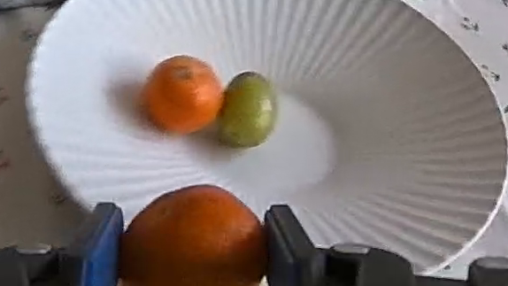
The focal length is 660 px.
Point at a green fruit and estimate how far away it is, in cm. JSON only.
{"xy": [249, 102], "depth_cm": 29.4}
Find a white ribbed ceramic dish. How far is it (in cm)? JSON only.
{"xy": [387, 150], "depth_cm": 29.9}
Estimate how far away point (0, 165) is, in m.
0.278
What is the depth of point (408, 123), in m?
0.306
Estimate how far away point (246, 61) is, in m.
0.339
